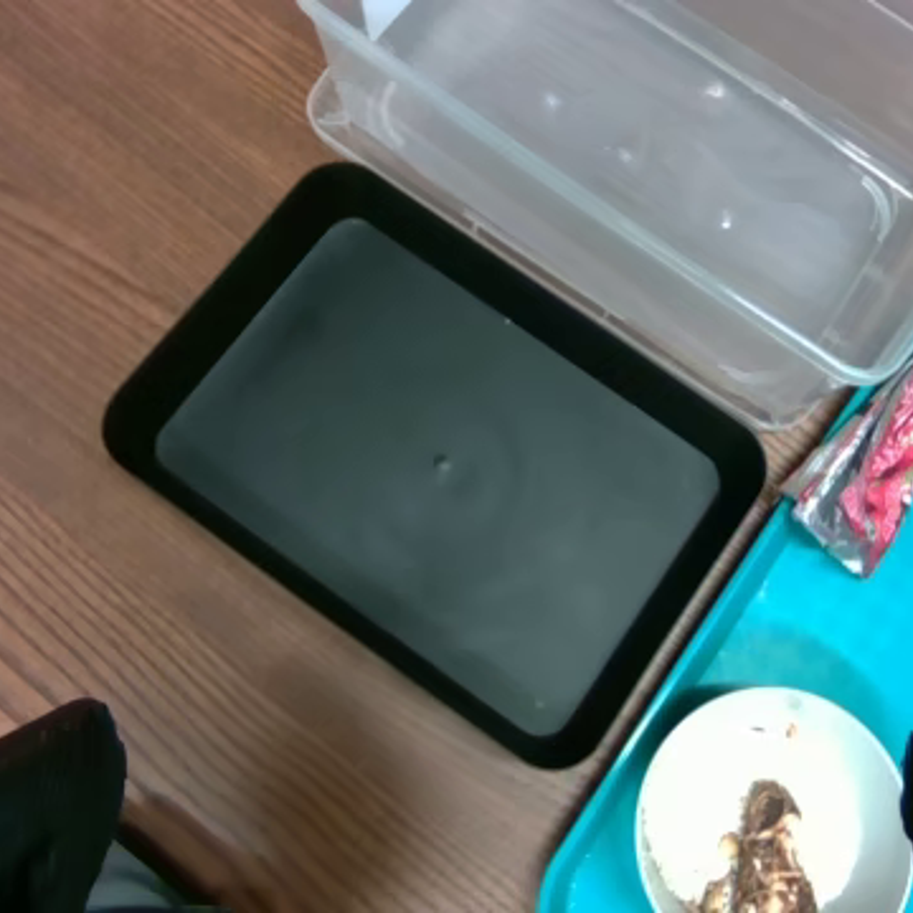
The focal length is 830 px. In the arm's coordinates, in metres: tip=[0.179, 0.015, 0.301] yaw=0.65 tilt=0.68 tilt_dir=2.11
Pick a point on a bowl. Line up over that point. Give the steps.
Bowl: pixel (764, 734)
Going straight down, the gripper lands at: (455, 667)
Gap right in the image: about 0.145 m
Gap up in the image: about -0.030 m
Image right, in the arm's axes = (cos(yaw), sin(yaw)) = (cos(0.65), sin(0.65)) = (0.796, 0.605)
Image up, in the arm's axes = (-sin(yaw), cos(yaw)) = (-0.605, 0.796)
Move = gap right * image right + gap up * image up = 0.145 * (0.796, 0.605) + (-0.030) * (-0.605, 0.796) = (0.134, 0.064) m
Target = tip + move = (0.179, 0.015) + (0.134, 0.064) = (0.313, 0.079) m
Distance to move = sqrt(0.134^2 + 0.064^2) = 0.148 m
Lined up to begin with (within 0.02 m)? 0.148 >= 0.02, so no
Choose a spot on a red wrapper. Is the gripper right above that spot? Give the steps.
Red wrapper: pixel (855, 480)
Going straight down, the gripper lands at: (455, 667)
Gap right in the image: about 0.192 m
Gap up in the image: about 0.091 m
Image right, in the arm's axes = (cos(yaw), sin(yaw)) = (cos(0.65), sin(0.65)) = (0.796, 0.605)
Image up, in the arm's axes = (-sin(yaw), cos(yaw)) = (-0.605, 0.796)
Move = gap right * image right + gap up * image up = 0.192 * (0.796, 0.605) + 0.091 * (-0.605, 0.796) = (0.098, 0.189) m
Target = tip + move = (0.179, 0.015) + (0.098, 0.189) = (0.277, 0.204) m
Distance to move = sqrt(0.098^2 + 0.189^2) = 0.213 m
Lined up (within 0.02 m)? 0.213 >= 0.02, so no
